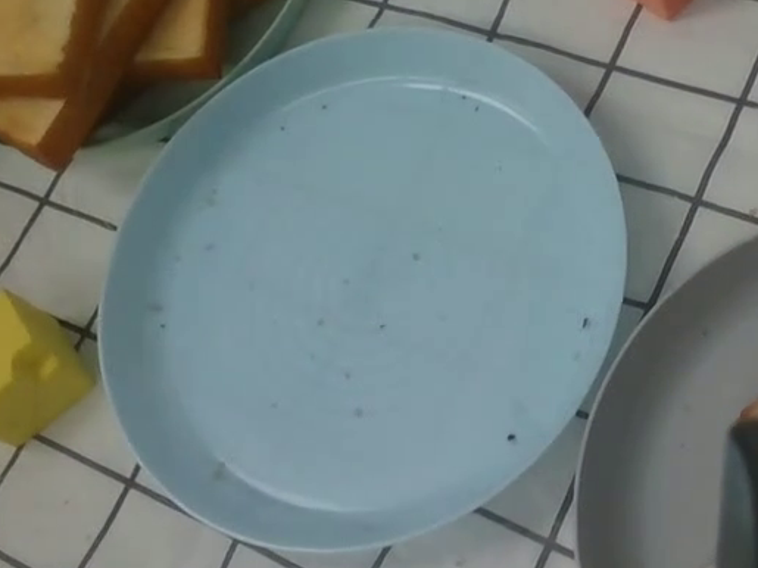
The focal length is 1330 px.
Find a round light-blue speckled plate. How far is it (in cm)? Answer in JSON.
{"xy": [364, 284], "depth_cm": 46.1}
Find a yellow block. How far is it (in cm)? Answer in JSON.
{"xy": [11, 373], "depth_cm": 45.5}
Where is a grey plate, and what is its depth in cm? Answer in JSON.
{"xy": [749, 331], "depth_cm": 40.9}
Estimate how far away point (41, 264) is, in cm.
51.6
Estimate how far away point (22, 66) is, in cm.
46.6
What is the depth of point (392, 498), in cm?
42.5
